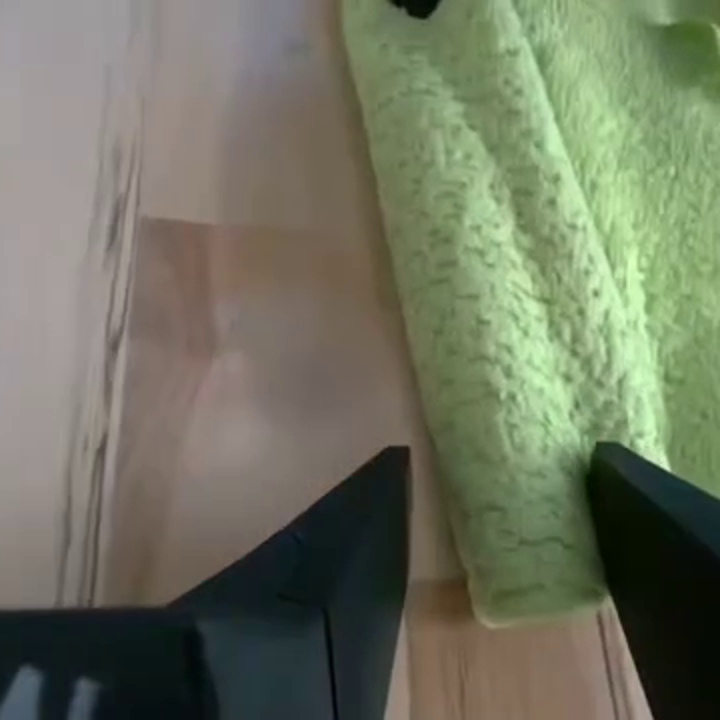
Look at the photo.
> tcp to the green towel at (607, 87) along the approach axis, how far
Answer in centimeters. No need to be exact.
Estimated 7 centimeters.
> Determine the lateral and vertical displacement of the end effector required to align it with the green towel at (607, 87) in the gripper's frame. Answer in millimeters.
The gripper should go 28 millimeters right and 63 millimeters up.
